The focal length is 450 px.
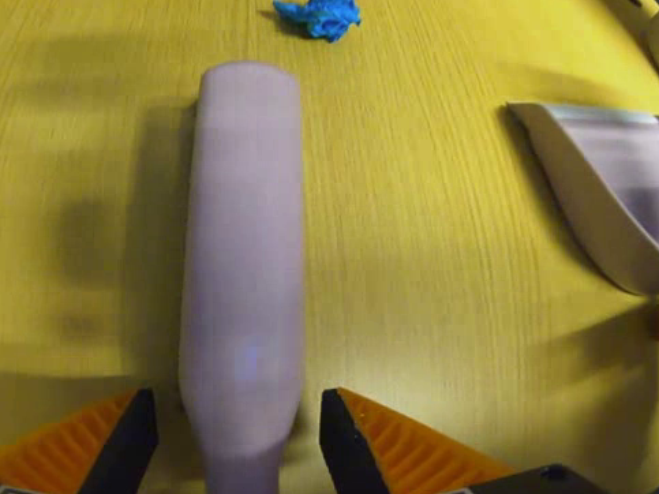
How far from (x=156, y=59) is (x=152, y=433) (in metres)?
0.19

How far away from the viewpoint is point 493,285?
0.673 feet

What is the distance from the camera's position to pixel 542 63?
0.27 metres

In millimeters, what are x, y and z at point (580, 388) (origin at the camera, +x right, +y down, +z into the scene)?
(147, 93, 208)

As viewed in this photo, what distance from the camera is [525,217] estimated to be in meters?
0.22

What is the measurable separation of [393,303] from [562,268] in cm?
10.9

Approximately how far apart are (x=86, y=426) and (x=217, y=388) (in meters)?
0.04

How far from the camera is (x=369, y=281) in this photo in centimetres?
18.8

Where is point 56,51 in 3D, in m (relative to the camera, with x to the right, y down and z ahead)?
(-0.136, -0.113, 0.169)

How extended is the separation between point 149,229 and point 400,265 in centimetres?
11.0

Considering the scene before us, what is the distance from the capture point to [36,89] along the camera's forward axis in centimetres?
16.2

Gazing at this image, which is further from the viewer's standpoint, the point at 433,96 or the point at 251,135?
the point at 433,96

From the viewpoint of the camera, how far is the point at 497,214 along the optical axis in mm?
217

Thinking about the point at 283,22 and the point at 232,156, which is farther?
the point at 283,22

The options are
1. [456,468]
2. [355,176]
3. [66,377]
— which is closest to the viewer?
[456,468]

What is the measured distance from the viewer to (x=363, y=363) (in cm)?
17.8

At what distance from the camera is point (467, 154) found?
22.1cm

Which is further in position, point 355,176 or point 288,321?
point 355,176

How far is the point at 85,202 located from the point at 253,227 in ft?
0.29

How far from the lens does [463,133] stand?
224 mm

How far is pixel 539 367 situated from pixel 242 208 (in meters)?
0.18

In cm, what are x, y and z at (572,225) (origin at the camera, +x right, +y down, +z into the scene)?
(14.2, -0.9, 22.5)

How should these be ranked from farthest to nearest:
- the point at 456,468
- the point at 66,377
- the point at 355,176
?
the point at 355,176
the point at 66,377
the point at 456,468
